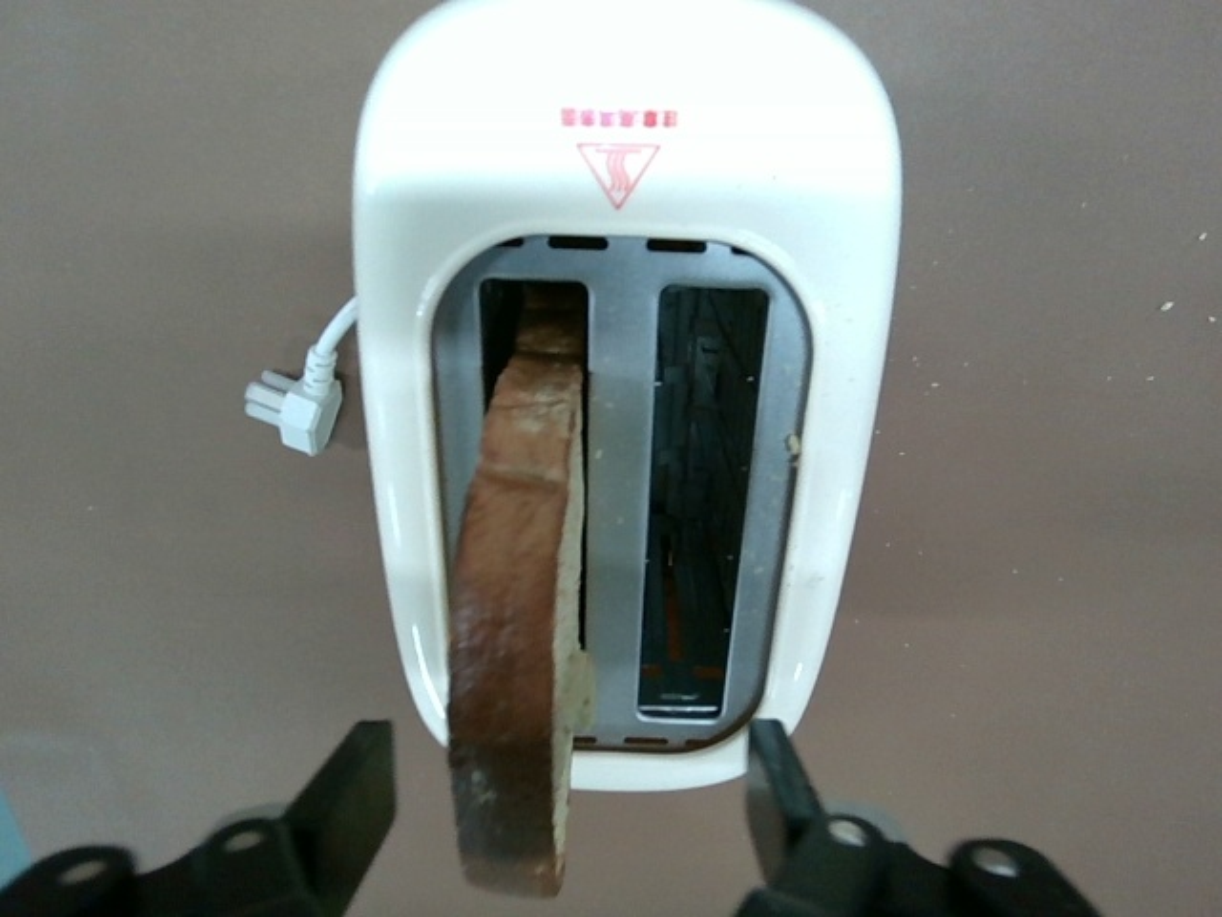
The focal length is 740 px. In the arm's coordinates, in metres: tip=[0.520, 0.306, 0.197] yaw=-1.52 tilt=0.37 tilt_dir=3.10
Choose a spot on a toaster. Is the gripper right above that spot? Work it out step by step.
Toaster: pixel (631, 213)
Where the gripper would land: (570, 746)
Gap right in the picture: about 0.014 m
Gap up in the picture: about 0.107 m
Picture right, in the arm's axes = (cos(yaw), sin(yaw)) = (cos(-1.52), sin(-1.52)) = (0.051, -0.999)
Picture up, in the arm's axes = (-sin(yaw), cos(yaw)) = (0.999, 0.051)
Move = gap right * picture right + gap up * picture up = 0.014 * (0.051, -0.999) + 0.107 * (0.999, 0.051) = (0.108, -0.009) m
Goal = tip + move = (0.520, 0.306) + (0.108, -0.009) = (0.628, 0.297) m
Length of the move = sqrt(0.108^2 + (-0.009)^2) = 0.108 m
Lined up (within 0.02 m)? 0.108 >= 0.02, so no
